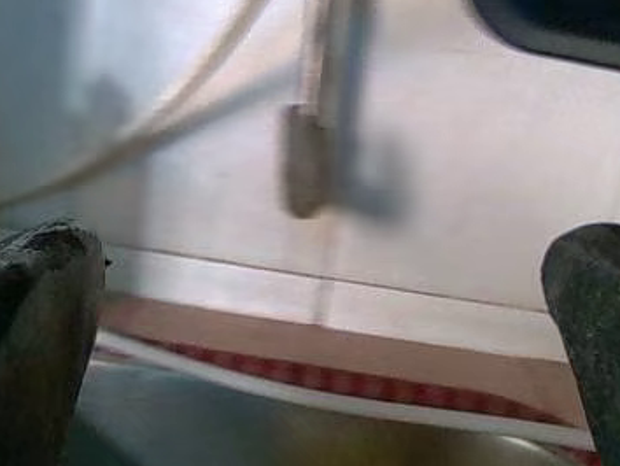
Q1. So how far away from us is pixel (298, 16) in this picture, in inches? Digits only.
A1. 18.0

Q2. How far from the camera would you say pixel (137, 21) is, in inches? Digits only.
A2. 18.2

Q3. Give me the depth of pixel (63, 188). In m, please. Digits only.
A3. 0.493

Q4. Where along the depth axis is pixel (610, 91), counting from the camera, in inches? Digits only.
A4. 18.3

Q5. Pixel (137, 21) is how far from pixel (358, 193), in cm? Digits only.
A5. 19.0

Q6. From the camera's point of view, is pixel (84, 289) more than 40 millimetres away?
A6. yes

